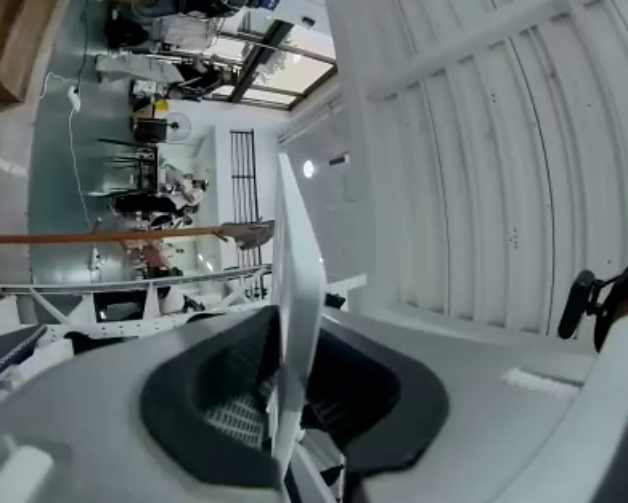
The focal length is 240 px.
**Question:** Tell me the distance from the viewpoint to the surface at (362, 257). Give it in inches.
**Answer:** Approximately 86.7 inches.

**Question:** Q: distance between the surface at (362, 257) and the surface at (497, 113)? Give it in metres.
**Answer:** Best guess: 1.541 metres.

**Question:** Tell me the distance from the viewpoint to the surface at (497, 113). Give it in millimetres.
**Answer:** Its depth is about 1237 millimetres.

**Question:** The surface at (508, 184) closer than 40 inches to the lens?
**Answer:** No.

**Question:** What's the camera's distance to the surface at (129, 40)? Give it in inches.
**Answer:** Depth: 63.6 inches.

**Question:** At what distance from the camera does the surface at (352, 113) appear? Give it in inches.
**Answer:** Maybe 76.6 inches.

